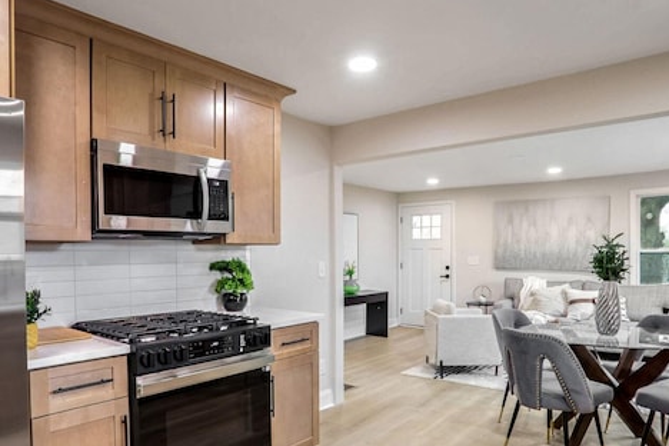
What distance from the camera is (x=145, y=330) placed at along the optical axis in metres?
2.07

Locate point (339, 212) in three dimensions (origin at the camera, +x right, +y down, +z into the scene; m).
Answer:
(0.04, -0.09, 4.16)

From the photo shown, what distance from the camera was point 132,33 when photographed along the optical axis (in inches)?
90.8

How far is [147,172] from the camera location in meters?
2.33

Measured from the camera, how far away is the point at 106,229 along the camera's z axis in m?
2.15

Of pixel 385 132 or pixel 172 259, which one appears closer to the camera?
pixel 172 259

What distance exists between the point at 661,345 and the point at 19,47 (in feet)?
12.0

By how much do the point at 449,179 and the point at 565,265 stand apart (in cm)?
210

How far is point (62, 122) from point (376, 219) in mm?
6227

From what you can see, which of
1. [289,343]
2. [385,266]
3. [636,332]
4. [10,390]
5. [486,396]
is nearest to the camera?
[10,390]

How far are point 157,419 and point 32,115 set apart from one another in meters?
1.42

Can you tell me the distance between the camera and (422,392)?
14.3 ft

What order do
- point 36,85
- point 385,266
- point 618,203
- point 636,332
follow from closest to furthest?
point 36,85
point 636,332
point 618,203
point 385,266

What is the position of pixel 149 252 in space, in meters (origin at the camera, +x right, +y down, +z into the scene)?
(-1.10, 0.18, 2.70)

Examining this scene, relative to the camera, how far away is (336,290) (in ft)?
13.4

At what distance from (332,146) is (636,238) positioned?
15.9 ft

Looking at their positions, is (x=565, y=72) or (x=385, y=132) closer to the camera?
(x=565, y=72)

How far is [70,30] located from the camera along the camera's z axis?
212cm

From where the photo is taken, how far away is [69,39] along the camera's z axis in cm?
211

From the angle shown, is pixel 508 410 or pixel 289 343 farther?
pixel 508 410

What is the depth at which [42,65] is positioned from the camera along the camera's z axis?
2004mm

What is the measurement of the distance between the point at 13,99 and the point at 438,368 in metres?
4.62

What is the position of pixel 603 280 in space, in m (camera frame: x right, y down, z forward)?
(1.95, 0.43, 3.49)
